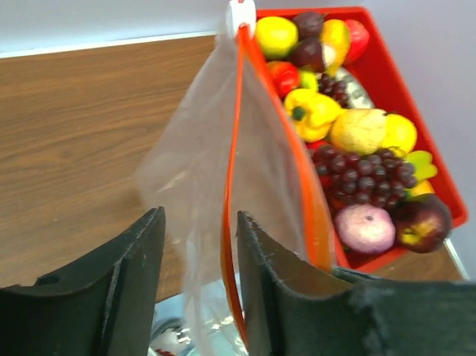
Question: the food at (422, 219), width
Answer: 2.9 inches

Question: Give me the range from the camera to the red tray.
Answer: 24.4 inches

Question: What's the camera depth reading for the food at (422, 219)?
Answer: 16.9 inches

